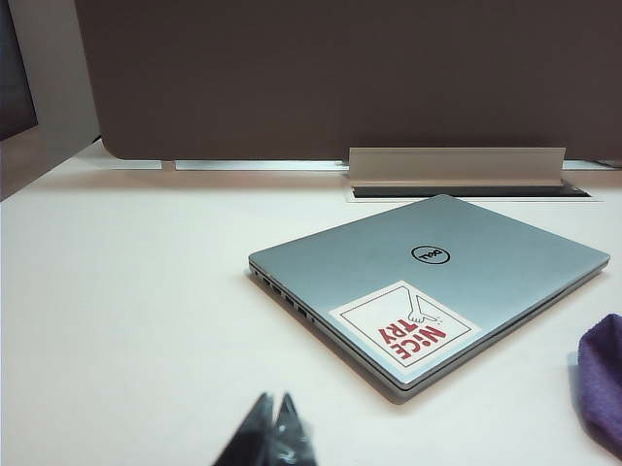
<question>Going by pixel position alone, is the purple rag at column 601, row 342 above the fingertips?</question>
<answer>yes</answer>
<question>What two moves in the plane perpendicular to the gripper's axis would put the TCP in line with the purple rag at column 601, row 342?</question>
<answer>0.224 metres to the right; 0.159 metres down</answer>
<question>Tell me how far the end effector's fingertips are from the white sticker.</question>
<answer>0.279 metres</answer>
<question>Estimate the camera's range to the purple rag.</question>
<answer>0.341 metres</answer>
